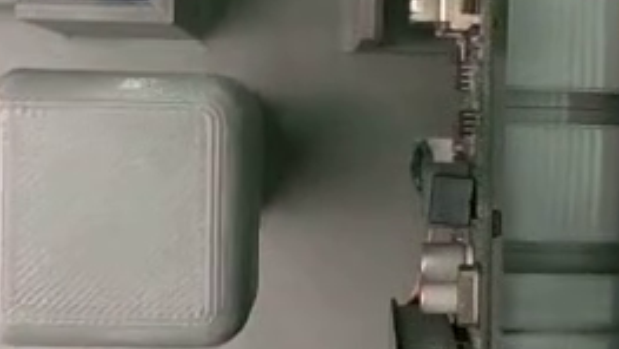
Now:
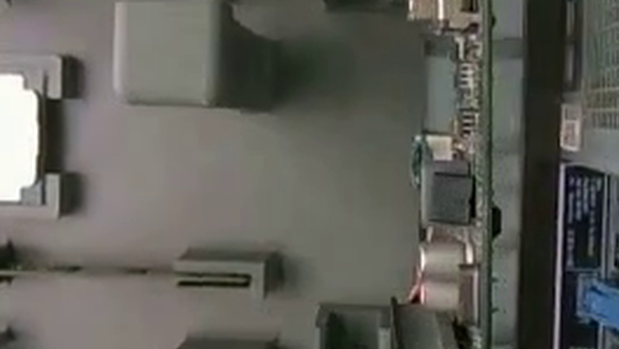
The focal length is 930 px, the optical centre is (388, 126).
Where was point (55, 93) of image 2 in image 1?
out of view
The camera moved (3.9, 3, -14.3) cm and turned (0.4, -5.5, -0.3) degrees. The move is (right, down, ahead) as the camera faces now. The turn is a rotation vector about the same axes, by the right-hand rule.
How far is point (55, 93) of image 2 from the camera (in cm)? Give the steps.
Same point in image 1: out of view, so can't triangulate
Depth ~ 37.5 cm
